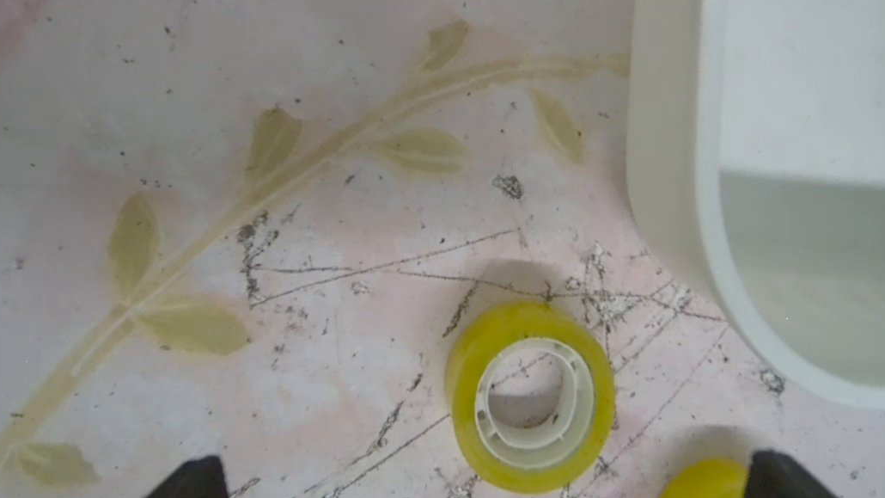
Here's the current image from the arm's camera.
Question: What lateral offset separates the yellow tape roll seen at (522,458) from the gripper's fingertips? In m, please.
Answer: 0.010 meters right

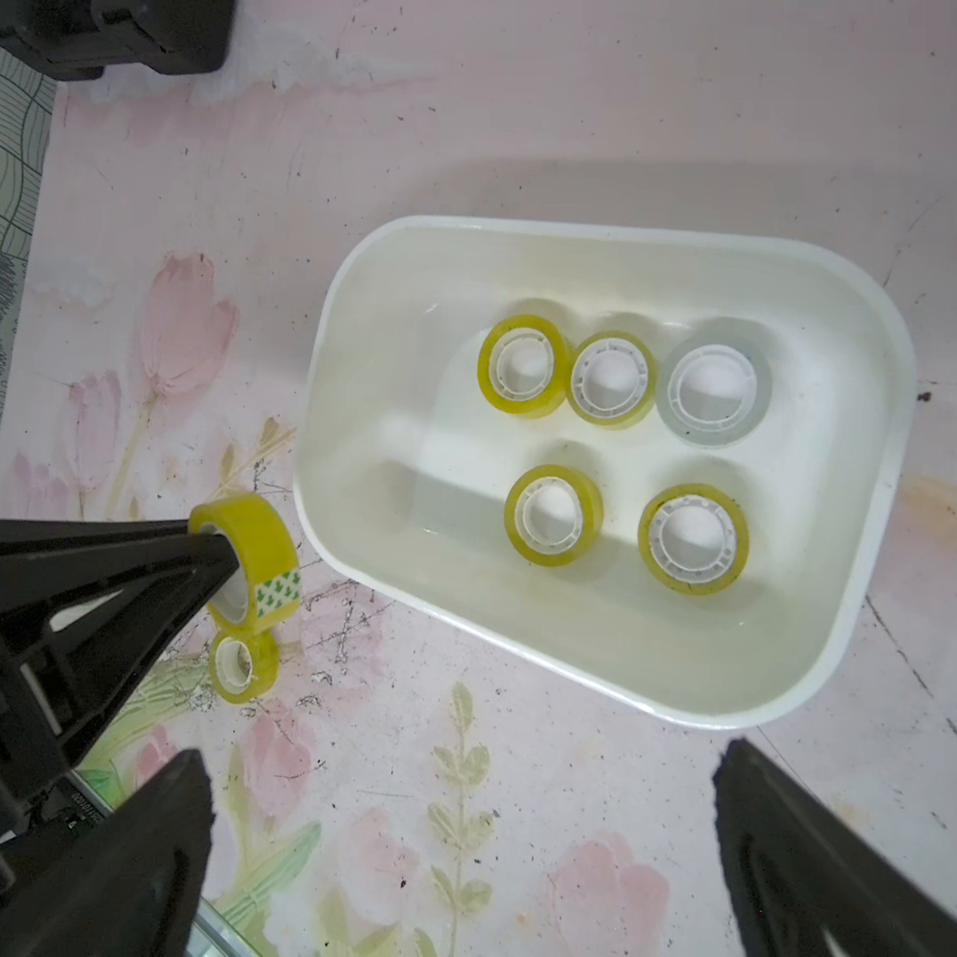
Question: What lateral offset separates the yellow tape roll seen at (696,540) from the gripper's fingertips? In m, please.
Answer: 0.110 meters right

